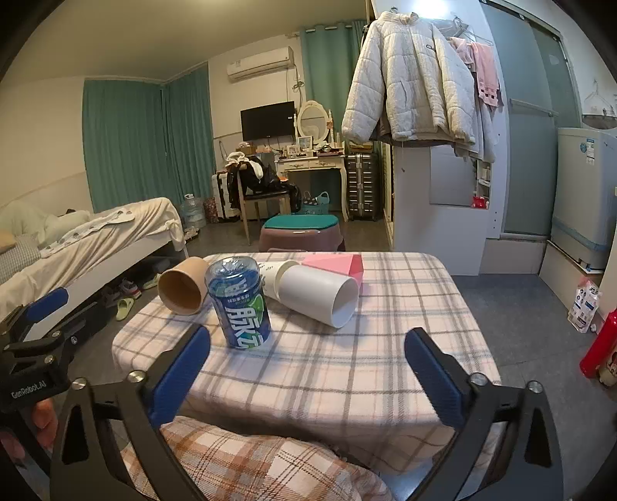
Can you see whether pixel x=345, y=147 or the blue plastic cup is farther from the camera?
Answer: Pixel x=345, y=147.
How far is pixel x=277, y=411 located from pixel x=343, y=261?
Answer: 24.2 cm.
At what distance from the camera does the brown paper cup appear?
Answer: 42.5 cm.
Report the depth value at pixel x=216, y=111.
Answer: 271.6 cm.
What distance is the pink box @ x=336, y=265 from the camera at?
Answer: 37.7 cm.
